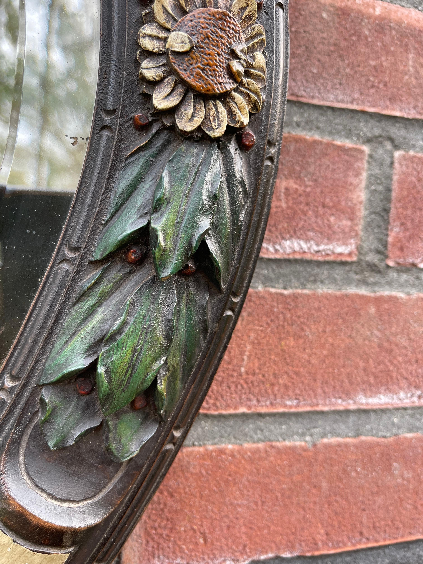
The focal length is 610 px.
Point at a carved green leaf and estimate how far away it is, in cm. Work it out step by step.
Pixel: (184, 341)
Endpoints: (164, 419), (199, 274)
Size in pixels = √((199 − 164)² + (419 − 274)²) = 149 px
Real size ≈ 5.8 cm
Depth = focal length × real size / size in pixels = 610 × 5.8 / 149 = 23.7 cm
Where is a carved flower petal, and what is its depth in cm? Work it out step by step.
Pixel: (189, 113)
Endpoints: (184, 132), (194, 96)
Size in pixels = √((194 − 184)² + (132 − 96)²) = 37 px
Real size ≈ 1.4 cm
Depth = focal length × real size / size in pixels = 610 × 1.4 / 37 = 23.1 cm
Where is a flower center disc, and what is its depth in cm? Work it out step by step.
Pixel: (208, 50)
Endpoints: (203, 93), (212, 8)
Size in pixels = √((212 − 203)² + (93 − 8)²) = 85 px
Real size ≈ 3.1 cm
Depth = focal length × real size / size in pixels = 610 × 3.1 / 85 = 22.2 cm
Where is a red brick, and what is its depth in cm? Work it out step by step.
Pixel: (316, 201)
Endpoints: (304, 258), (329, 141)
Size in pixels = √((329 − 304)² + (258 − 141)²) = 120 px
Real size ≈ 6.0 cm
Depth = focal length × real size / size in pixels = 610 × 6.0 / 120 = 30.5 cm
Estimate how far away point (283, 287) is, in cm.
31.0
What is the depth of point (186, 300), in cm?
23.8
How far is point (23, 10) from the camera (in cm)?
22.9
